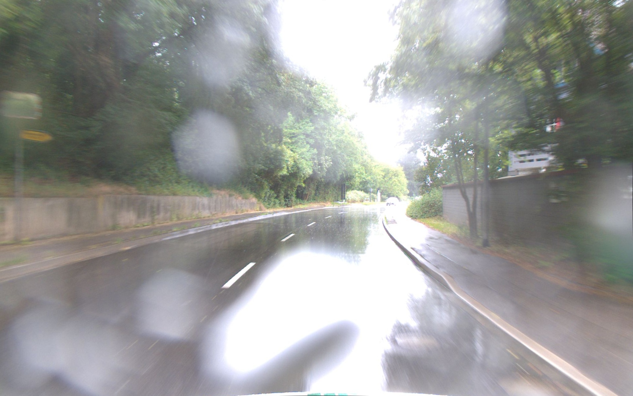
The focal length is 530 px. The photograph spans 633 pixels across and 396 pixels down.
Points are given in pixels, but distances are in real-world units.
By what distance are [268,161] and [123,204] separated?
2265 centimetres

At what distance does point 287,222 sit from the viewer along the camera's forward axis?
178 feet

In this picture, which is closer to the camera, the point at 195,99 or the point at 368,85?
the point at 368,85

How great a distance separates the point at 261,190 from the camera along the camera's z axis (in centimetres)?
4337

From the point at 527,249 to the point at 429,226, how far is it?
11.0 m

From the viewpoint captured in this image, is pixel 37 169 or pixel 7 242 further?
pixel 37 169

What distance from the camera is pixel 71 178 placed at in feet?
55.5

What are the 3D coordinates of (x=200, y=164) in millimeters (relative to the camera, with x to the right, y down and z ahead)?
(-6768, -1620, 29644)

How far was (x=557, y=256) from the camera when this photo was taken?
10370 millimetres

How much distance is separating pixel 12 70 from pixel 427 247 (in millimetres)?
12336

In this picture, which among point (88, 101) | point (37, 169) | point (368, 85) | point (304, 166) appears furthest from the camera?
point (304, 166)

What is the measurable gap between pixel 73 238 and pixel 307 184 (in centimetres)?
4657

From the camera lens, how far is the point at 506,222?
1623 cm

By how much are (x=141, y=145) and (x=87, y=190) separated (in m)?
4.74

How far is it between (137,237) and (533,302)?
1169 centimetres

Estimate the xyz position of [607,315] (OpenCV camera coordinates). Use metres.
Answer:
(3.56, 1.43, 6.63)

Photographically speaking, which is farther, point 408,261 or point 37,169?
point 37,169

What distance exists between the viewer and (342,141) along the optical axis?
64817 millimetres

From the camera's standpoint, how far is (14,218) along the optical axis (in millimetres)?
12549

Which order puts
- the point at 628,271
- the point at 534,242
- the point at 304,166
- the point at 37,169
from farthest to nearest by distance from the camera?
the point at 304,166 → the point at 37,169 → the point at 534,242 → the point at 628,271

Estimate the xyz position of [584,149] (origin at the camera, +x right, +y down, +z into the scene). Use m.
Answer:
(4.75, -0.78, 9.63)

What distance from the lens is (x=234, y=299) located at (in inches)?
305

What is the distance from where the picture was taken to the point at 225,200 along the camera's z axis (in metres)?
32.6
